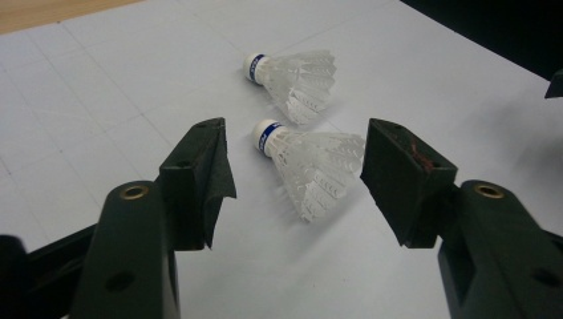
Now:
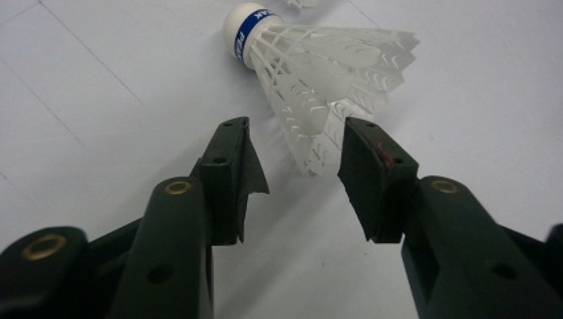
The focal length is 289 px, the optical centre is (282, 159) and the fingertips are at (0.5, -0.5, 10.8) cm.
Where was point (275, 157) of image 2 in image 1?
[280, 211]
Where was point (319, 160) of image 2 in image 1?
[310, 213]
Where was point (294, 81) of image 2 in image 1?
[296, 158]
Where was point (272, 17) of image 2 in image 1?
[283, 127]
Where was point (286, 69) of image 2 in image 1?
[291, 153]
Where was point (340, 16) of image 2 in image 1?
[323, 129]
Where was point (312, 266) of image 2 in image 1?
[304, 286]
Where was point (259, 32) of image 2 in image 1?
[275, 134]
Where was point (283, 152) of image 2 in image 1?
[287, 207]
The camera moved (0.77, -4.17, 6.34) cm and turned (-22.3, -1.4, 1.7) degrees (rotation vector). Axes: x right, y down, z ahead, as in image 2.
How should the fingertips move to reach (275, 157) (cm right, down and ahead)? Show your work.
Match in image 1: (280, 211)
Lens distortion: small
With the camera's turn undone = (280, 211) rotated by (22.3, 1.4, -1.7) degrees = (287, 97)
Shift in y = 97 - 157 = -60 px
Pixels from centre = 97 - 159 = -62 px
Depth = (focal length * move down - pixels from centre * move ahead) / shift = (289 * (-4.17) - (-62) * 6.34) / (-60) = (-1205.13 - (-393.08)) / (-60) = -812.05 / (-60) = 13.5 cm
Right of the camera = (x - centre x) * depth / focal length = (275 - 282) * 13.5 / 289 = -0.3 cm
Down from the camera = (y - centre y) * depth / focal length = (157 - 159) * 13.5 / 289 = -0.1 cm
From the fingertips = (right, down, depth) - fingertips = (-0.3, -0.1, 13.5) - (0.5, -0.5, 10.8) = (-0.8, 0.4, 2.7) cm
Is that point where the fingertips would close? no
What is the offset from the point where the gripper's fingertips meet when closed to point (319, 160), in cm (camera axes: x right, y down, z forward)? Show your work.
Match in image 1: (310, 213)
Lens distortion: small
With the camera's turn undone = (310, 213) rotated by (22.3, 1.4, -1.7) degrees = (317, 98)
Shift in y = 98 - 160 = -62 px
Pixels from centre = 98 - 159 = -61 px
Depth = (focal length * move down - pixels from centre * move ahead) / shift = (289 * (-4.17) - (-61) * 6.34) / (-62) = (-1205.13 - (-386.74)) / (-62) = -818.39 / (-62) = 13.2 cm
Right of the camera = (x - centre x) * depth / focal length = (319 - 282) * 13.2 / 289 = 1.7 cm
Down from the camera = (y - centre y) * depth / focal length = (160 - 159) * 13.2 / 289 = 0.0 cm
From the fingertips = (right, down, depth) - fingertips = (1.7, 0.0, 13.2) - (0.5, -0.5, 10.8) = (1.2, 0.5, 2.4) cm
Is that point where the fingertips would close? no
